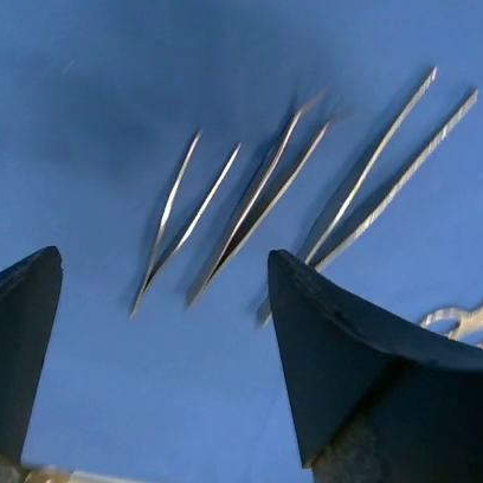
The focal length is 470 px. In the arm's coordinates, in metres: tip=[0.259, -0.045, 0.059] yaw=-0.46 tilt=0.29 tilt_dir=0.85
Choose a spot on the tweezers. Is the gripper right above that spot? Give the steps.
Tweezers: pixel (158, 263)
Going straight down, the gripper lands at: (161, 184)
Offset right in the picture ≈ -0.002 m
Offset up in the picture ≈ -0.042 m
Picture right, in the arm's axes = (cos(yaw), sin(yaw)) = (cos(-0.46), sin(-0.46)) = (0.896, -0.444)
Picture up, in the arm's axes = (-sin(yaw), cos(yaw)) = (0.444, 0.896)
Move = offset right * picture right + offset up * picture up = -0.002 * (0.896, -0.444) + (-0.042) * (0.444, 0.896) = (-0.020, -0.037) m
New position = tip + move = (0.259, -0.045) + (-0.020, -0.037) = (0.239, -0.082) m
Distance to move = sqrt((-0.020)^2 + (-0.037)^2) = 0.042 m
Lined up (within 0.02 m)? 0.042 >= 0.02, so no
